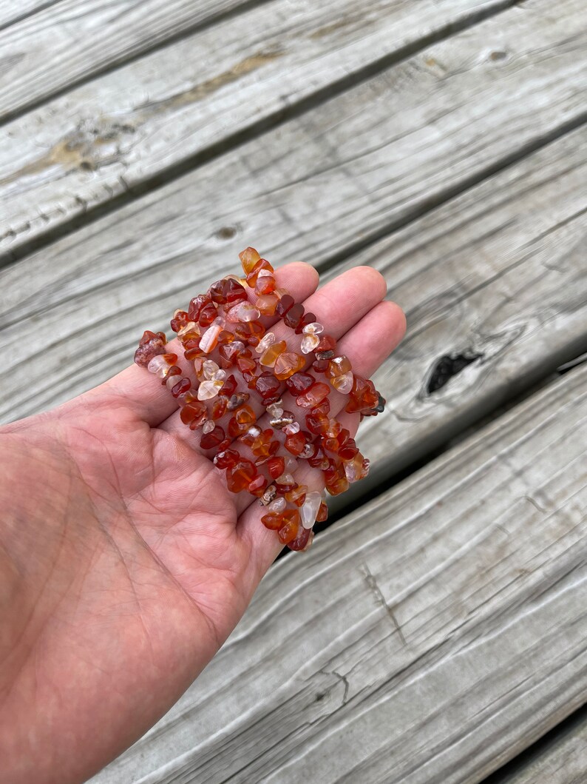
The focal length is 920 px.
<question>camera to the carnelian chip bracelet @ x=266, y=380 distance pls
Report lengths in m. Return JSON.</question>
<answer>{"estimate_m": 0.296}</answer>
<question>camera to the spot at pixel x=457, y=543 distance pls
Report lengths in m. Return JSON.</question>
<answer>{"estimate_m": 0.322}</answer>
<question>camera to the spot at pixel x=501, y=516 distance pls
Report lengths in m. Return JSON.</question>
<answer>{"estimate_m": 0.325}</answer>
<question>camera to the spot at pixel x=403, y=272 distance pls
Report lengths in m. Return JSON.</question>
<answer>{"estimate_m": 0.360}</answer>
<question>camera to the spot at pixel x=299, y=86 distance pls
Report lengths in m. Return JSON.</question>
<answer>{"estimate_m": 0.392}</answer>
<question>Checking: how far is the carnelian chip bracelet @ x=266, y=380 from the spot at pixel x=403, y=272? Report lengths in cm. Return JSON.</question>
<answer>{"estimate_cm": 9.3}</answer>
